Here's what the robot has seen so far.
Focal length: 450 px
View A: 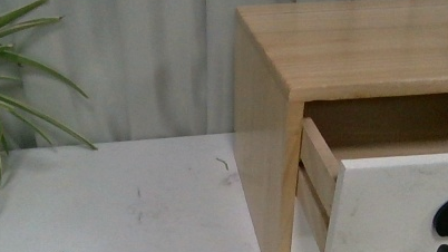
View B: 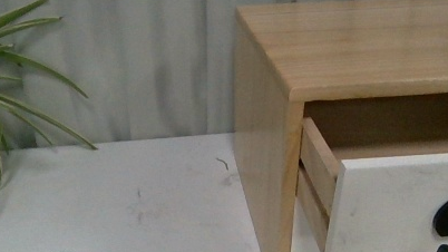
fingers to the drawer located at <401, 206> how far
19.3 cm.
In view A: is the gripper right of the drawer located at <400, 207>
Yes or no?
No.
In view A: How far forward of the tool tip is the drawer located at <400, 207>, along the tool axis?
13.3 cm.
